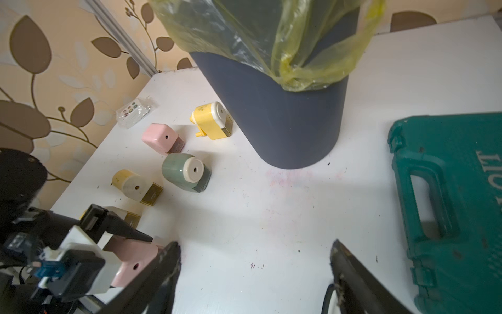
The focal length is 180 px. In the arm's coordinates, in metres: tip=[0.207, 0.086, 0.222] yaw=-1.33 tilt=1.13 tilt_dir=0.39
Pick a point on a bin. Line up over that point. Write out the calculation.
Bin: at (285, 116)
Going straight down, the gripper lands at: (302, 280)
Gap right in the picture ≈ 0.020 m (measured parallel to the ground, though from here the point appears left of the landing spot)
Gap up in the picture ≈ 0.158 m
Picture right, in the arm's axes = (cos(yaw), sin(yaw)) = (cos(-1.33), sin(-1.33)) = (0.238, -0.971)
Picture up, in the arm's axes = (-sin(yaw), cos(yaw)) = (0.971, 0.238)
Move = gap right * picture right + gap up * picture up = 0.020 * (0.238, -0.971) + 0.158 * (0.971, 0.238) = (0.158, 0.018) m
Target = tip + move = (0.207, 0.086) + (0.158, 0.018) = (0.365, 0.104) m
Distance to move = sqrt(0.158^2 + 0.018^2) = 0.159 m
Lined up before moving (within 0.02 m)? 0.159 >= 0.02, so no
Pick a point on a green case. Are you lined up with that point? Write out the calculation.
Green case: at (448, 190)
Going straight down, the gripper lands at: (302, 280)
Gap right in the picture ≈ 0.192 m
Gap up in the picture ≈ 0.079 m
Picture right, in the arm's axes = (cos(yaw), sin(yaw)) = (cos(-1.33), sin(-1.33)) = (0.238, -0.971)
Picture up, in the arm's axes = (-sin(yaw), cos(yaw)) = (0.971, 0.238)
Move = gap right * picture right + gap up * picture up = 0.192 * (0.238, -0.971) + 0.079 * (0.971, 0.238) = (0.122, -0.168) m
Target = tip + move = (0.207, 0.086) + (0.122, -0.168) = (0.329, -0.082) m
Distance to move = sqrt(0.122^2 + (-0.168)^2) = 0.208 m
Lined up (within 0.02 m)? 0.208 >= 0.02, so no
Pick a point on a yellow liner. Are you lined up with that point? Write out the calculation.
Yellow liner: at (298, 41)
Going straight down, the gripper lands at: (302, 280)
Gap right in the picture ≈ 0.045 m (measured parallel to the ground, though from here the point appears left of the landing spot)
Gap up in the picture ≈ 0.136 m
Picture right, in the arm's axes = (cos(yaw), sin(yaw)) = (cos(-1.33), sin(-1.33)) = (0.238, -0.971)
Picture up, in the arm's axes = (-sin(yaw), cos(yaw)) = (0.971, 0.238)
Move = gap right * picture right + gap up * picture up = 0.045 * (0.238, -0.971) + 0.136 * (0.971, 0.238) = (0.143, -0.011) m
Target = tip + move = (0.207, 0.086) + (0.143, -0.011) = (0.350, 0.075) m
Distance to move = sqrt(0.143^2 + (-0.011)^2) = 0.143 m
Lined up (within 0.02 m)? 0.143 >= 0.02, so no
